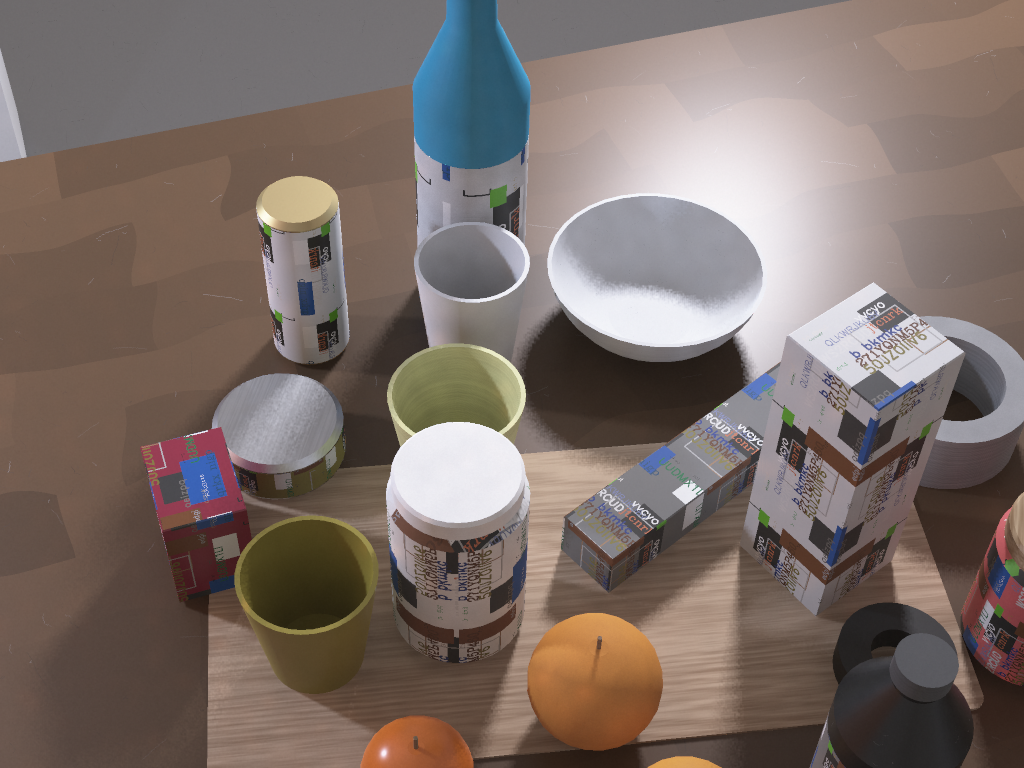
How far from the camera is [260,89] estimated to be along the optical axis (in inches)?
97.70

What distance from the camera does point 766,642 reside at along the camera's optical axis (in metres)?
0.944

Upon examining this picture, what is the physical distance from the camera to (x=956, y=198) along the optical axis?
1219mm

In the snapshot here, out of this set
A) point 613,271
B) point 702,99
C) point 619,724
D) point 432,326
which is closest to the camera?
point 619,724

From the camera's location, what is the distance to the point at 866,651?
3.015 ft

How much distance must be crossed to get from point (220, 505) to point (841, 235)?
0.538m

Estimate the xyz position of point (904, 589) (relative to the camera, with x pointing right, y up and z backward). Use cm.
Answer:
(24.5, -12.8, -97.2)

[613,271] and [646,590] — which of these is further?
[613,271]

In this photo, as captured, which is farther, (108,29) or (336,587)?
(108,29)

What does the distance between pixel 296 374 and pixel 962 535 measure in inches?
17.64

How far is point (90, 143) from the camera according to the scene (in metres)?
2.385

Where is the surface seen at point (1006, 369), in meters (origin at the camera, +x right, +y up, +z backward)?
(0.328, 0.010, -1.032)

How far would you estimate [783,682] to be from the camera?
0.926 m

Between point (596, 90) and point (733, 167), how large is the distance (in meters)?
0.142

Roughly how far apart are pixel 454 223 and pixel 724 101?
1.169 feet

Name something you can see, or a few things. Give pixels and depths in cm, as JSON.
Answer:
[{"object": "jar", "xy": [458, 541], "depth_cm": 83.8}, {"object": "can", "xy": [304, 269], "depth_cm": 101.4}]

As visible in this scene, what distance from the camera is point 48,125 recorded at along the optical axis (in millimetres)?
2411

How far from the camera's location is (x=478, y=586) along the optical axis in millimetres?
866
